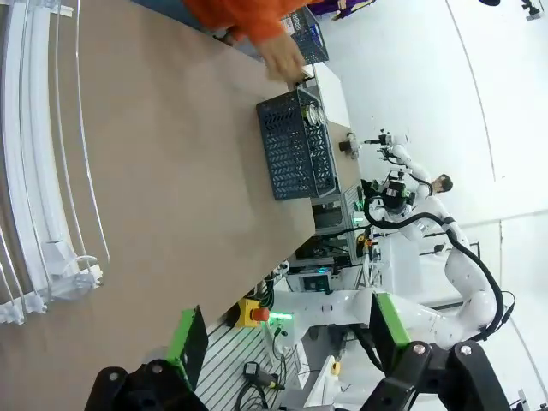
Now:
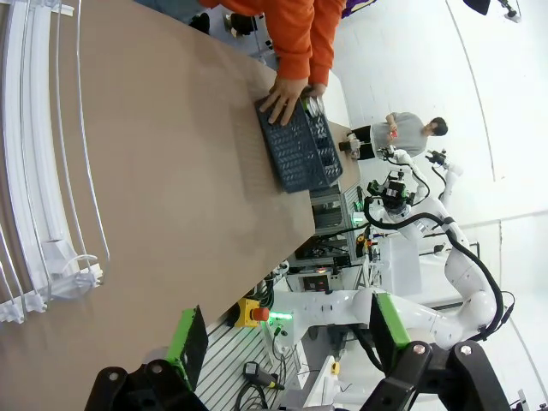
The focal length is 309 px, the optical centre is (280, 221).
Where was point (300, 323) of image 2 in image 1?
[301, 323]
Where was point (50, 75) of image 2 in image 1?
[49, 77]
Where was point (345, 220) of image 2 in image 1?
[345, 220]
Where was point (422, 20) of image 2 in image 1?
[422, 20]
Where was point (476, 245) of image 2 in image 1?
[476, 244]
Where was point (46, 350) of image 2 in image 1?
[46, 351]
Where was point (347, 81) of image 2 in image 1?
[347, 81]
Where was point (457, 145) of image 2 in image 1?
[457, 145]
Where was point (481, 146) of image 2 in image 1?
[481, 146]
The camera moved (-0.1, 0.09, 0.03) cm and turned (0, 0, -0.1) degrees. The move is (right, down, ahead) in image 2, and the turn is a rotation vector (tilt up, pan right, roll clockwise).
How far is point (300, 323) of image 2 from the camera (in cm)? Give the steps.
Same point in image 1: (301, 323)
Lens distortion: small
Corrected for the turn = (301, 323) rotated by (0, 0, 0.1) degrees = (301, 323)
Shift in x = 301 - 300 = 1 px, too small to triangulate
Depth ≈ 96.2 cm
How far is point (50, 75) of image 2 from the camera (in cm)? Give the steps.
Same point in image 1: (49, 77)
Lens distortion: too large to triangulate
Depth ≈ 27.8 cm
